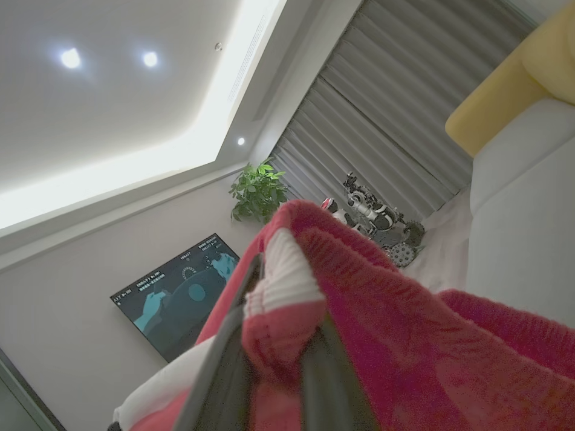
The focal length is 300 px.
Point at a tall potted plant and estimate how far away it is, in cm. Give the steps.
Location: (258, 190)
Edge pixels: (230, 193), (286, 188)
Size in the image = sqrt((286 - 230)**2 + (193 - 188)**2) = 56 px
Actual size ~ 68.8 cm
Distance from the camera = focal length * actual size / size in the image = 300 * 68.8 / 56 = 368.6 cm
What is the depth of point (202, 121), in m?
3.13
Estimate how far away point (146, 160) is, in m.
2.90
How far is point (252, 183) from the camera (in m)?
3.41
